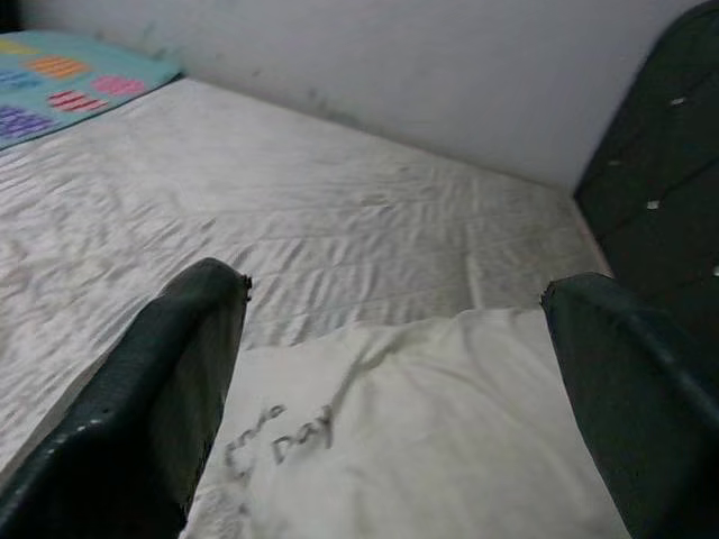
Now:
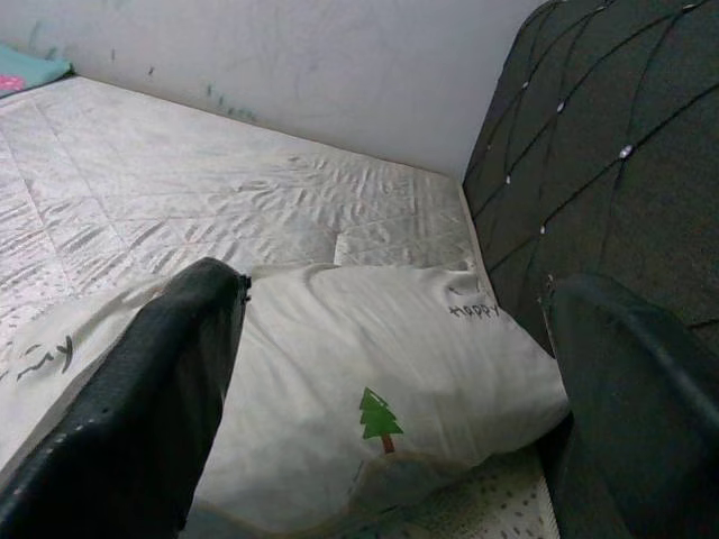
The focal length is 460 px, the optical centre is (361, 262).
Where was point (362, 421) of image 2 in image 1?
hidden
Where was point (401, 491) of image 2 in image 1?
out of view
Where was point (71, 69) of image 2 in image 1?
[180, 70]
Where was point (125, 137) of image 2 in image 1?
[243, 144]
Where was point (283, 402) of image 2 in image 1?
[558, 493]
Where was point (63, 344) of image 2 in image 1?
[321, 415]
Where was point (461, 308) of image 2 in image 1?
hidden
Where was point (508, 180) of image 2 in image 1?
[653, 205]
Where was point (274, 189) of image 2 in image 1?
[395, 203]
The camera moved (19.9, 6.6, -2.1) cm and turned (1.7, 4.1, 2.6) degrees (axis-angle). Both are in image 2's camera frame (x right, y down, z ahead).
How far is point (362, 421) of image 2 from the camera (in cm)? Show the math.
Same point in image 1: hidden, so can't triangulate
Depth ≈ 39.7 cm
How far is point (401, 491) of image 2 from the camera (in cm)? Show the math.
Same point in image 1: out of view, so can't triangulate
Depth ≈ 41.7 cm
